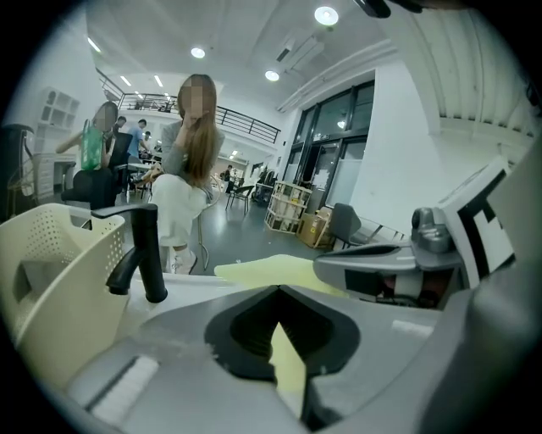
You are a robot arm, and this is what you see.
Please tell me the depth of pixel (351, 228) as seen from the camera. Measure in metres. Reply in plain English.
Pixel (351, 228) is at a depth of 1.284m.
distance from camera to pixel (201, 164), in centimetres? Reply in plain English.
The camera is separated from pixel (201, 164) by 64.3cm.
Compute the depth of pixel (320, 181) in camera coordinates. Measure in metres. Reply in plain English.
Along the camera's viewing axis, pixel (320, 181) is 3.331m out.
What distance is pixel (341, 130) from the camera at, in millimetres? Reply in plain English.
In camera coordinates, pixel (341, 130) has a depth of 2797mm.
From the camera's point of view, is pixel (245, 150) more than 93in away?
yep
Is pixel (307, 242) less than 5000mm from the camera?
yep
